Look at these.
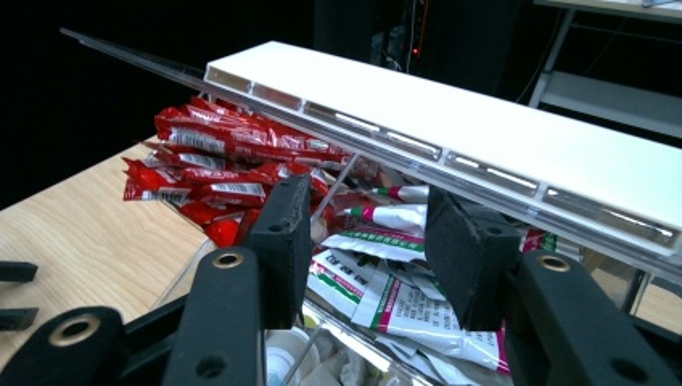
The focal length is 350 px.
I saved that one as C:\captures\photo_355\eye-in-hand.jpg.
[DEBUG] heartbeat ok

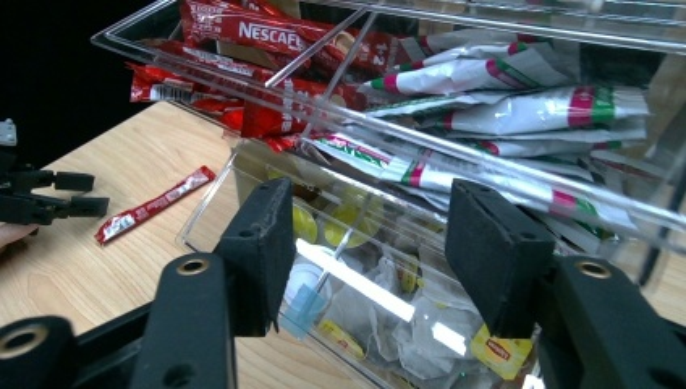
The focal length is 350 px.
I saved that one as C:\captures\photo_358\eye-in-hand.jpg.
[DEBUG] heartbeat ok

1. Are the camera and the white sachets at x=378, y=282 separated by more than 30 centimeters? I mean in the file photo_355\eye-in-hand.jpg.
no
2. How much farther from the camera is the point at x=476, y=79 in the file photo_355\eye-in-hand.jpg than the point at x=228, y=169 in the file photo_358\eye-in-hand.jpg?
126.9 centimeters
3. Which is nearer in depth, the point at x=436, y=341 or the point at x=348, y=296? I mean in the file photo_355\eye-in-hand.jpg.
the point at x=436, y=341
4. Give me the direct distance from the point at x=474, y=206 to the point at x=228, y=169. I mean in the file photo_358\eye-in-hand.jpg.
25.0 centimeters
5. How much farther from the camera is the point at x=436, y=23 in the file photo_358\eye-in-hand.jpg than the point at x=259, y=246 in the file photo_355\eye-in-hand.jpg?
10.5 centimeters
